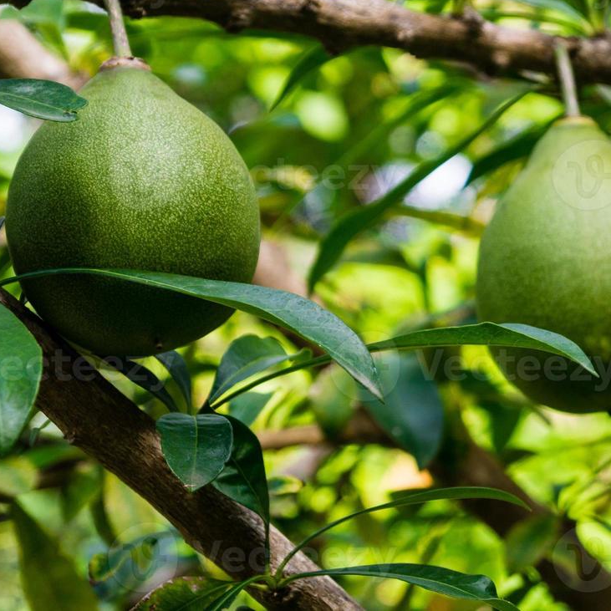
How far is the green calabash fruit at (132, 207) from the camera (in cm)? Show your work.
Edge pixels: (132, 58), (132, 357)
True size ~ 12.3 cm
Apparent size = 357 - 58 = 299 px
Focal length ~ 3350 px
Distance = focal length * true size / apparent size = 3350 * 12.3 / 299 = 137.8 cm
